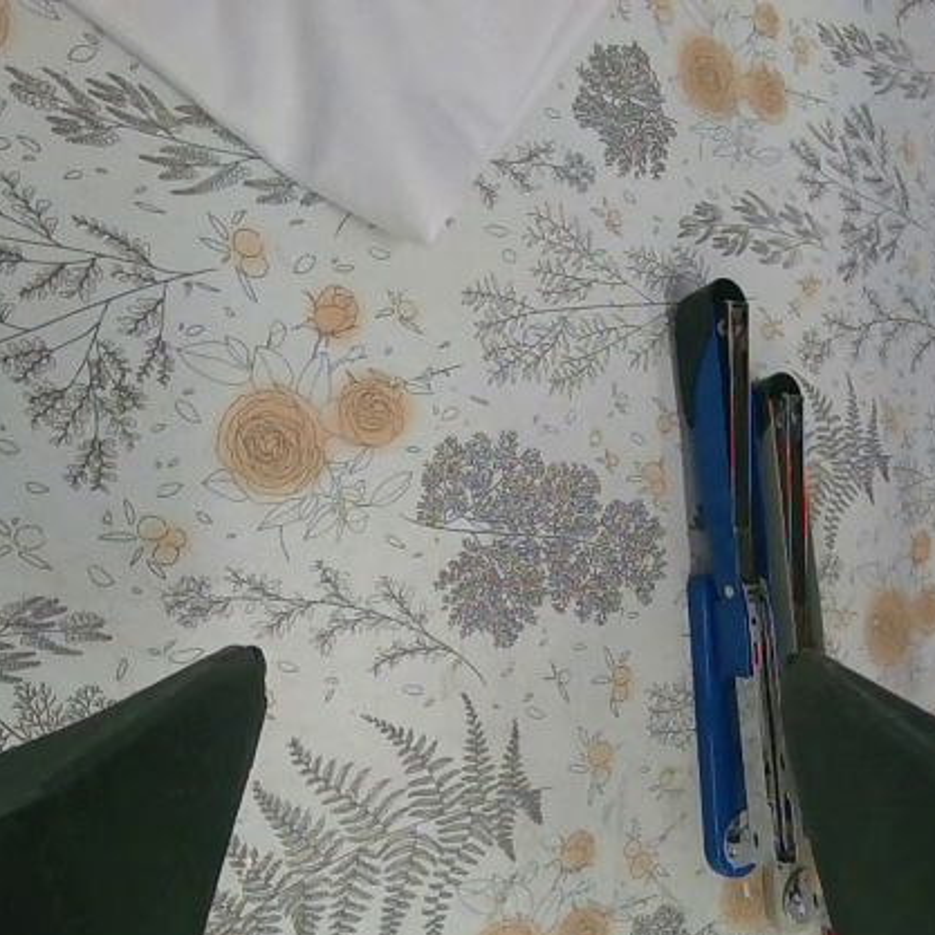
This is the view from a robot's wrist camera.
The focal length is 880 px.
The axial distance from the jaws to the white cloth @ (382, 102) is 24.1 cm.
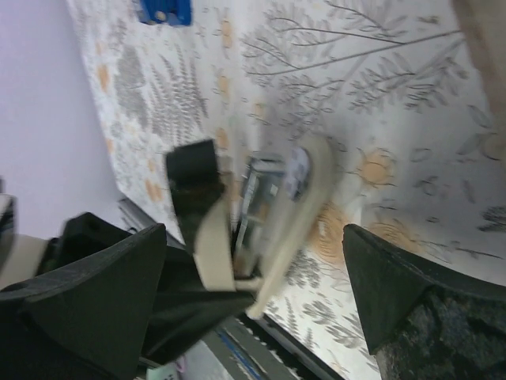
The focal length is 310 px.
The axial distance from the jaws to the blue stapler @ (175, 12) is 16.6 cm.
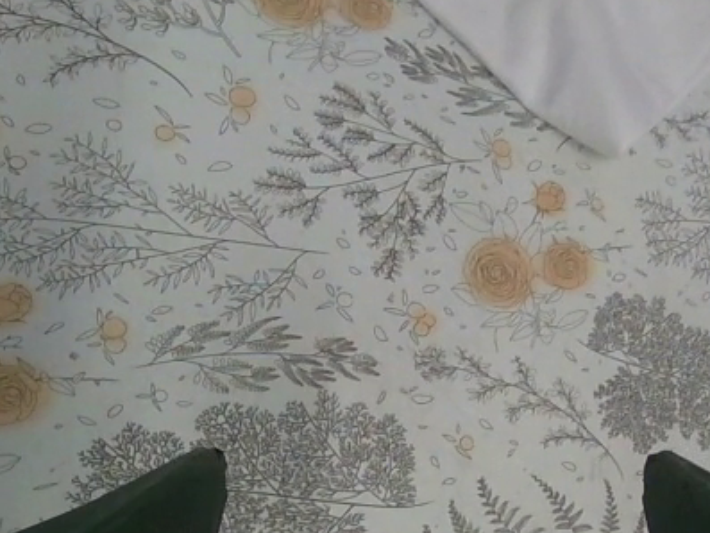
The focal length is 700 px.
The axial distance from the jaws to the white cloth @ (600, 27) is 32.2 cm.
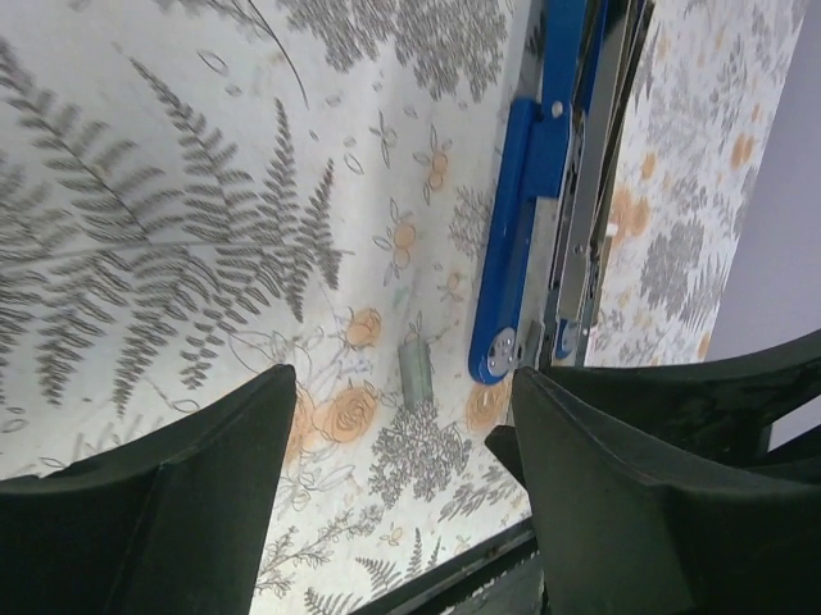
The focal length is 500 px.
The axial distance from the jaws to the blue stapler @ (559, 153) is 13.1 cm.
